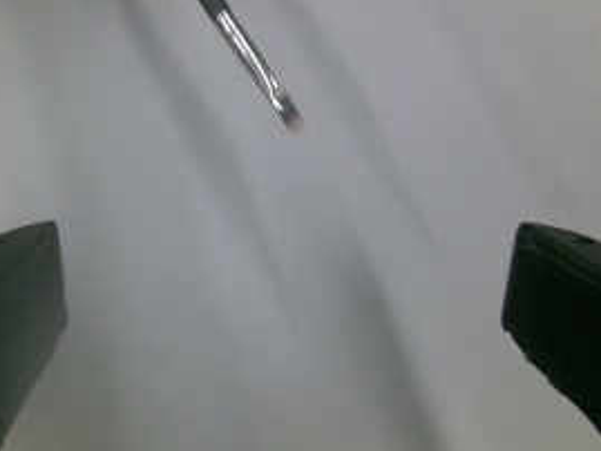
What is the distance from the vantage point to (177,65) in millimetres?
188

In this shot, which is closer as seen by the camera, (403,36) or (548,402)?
(548,402)

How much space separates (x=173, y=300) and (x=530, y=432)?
0.119m

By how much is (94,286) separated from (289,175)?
80 millimetres

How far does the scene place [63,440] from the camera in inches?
6.05

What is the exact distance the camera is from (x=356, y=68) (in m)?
0.188

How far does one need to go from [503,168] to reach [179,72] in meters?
0.126

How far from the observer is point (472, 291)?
16.8 centimetres

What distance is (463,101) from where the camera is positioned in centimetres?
18.5

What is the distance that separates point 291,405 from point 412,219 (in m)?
0.074

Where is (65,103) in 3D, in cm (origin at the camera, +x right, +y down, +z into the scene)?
(-9.4, -4.9, 18.3)

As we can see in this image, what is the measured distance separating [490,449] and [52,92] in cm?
20.1

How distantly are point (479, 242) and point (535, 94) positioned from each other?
0.060 m

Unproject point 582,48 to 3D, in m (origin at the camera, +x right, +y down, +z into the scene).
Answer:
(0.103, -0.066, 0.191)

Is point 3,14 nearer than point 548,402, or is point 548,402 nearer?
point 548,402

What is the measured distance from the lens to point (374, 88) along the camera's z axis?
0.611ft

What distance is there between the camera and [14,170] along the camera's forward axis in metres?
0.176

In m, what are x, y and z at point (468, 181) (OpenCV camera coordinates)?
(0.058, -0.015, 0.178)

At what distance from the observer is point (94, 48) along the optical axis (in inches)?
7.44

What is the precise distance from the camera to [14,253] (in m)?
0.073
